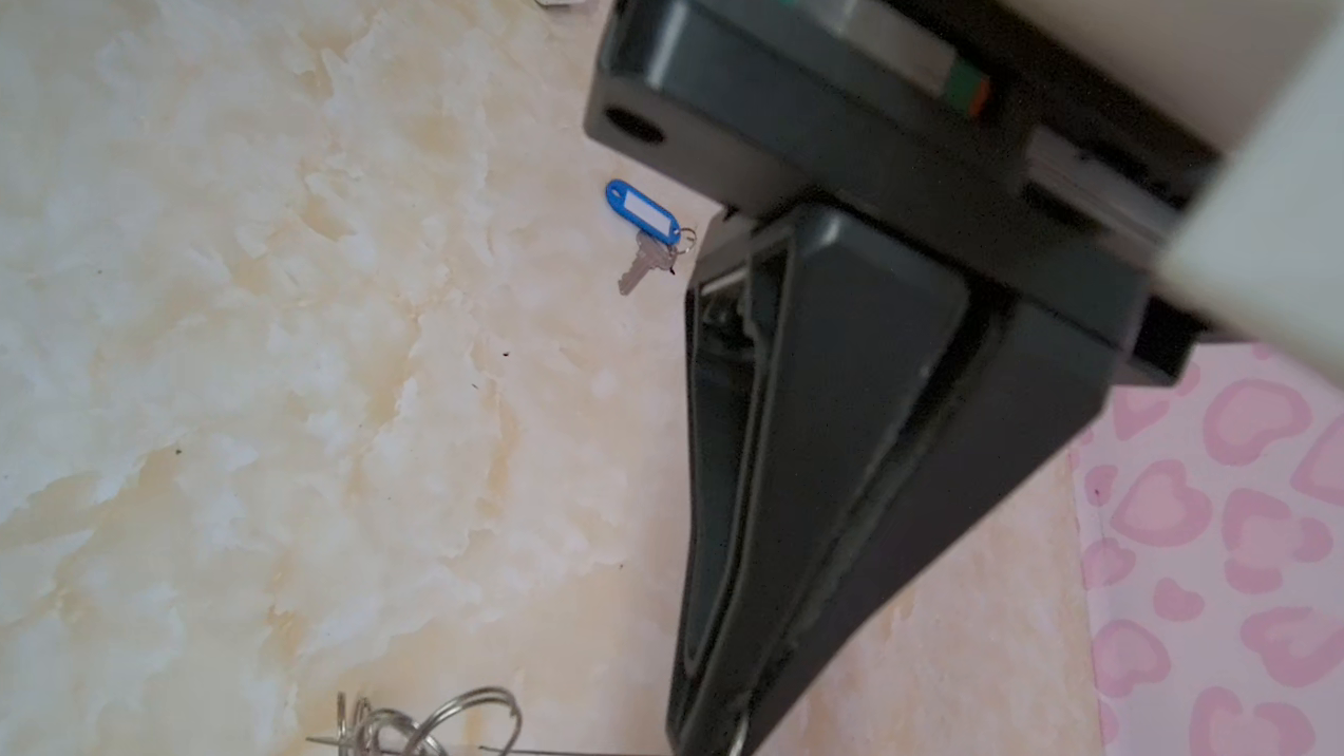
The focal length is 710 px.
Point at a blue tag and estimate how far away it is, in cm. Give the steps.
Location: (658, 223)
Edge pixels: (606, 187), (679, 238)
Apparent size = sqrt((679 - 606)^2 + (238 - 187)^2) = 89 px
True size: about 4.8 cm
Depth = focal length * true size / apparent size = 710 * 4.8 / 89 = 38.3 cm
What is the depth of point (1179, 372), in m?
0.115
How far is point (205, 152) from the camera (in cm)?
26.9
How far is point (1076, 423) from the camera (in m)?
0.091
